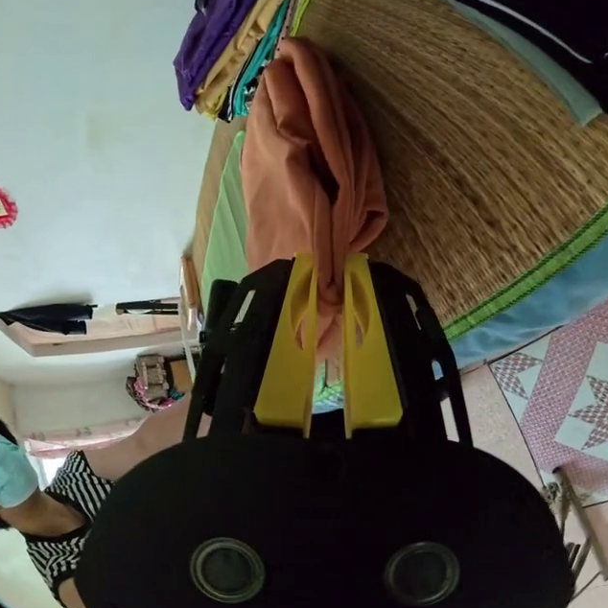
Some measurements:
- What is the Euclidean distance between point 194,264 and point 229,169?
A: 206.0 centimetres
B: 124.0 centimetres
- B
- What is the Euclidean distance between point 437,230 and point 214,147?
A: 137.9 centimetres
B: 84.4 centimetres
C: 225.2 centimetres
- A
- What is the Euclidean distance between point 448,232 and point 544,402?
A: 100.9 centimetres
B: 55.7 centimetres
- A
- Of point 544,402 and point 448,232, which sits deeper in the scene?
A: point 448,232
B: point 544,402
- B
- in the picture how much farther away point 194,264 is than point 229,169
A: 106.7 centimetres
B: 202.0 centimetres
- A
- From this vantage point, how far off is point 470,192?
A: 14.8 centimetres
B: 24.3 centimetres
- B
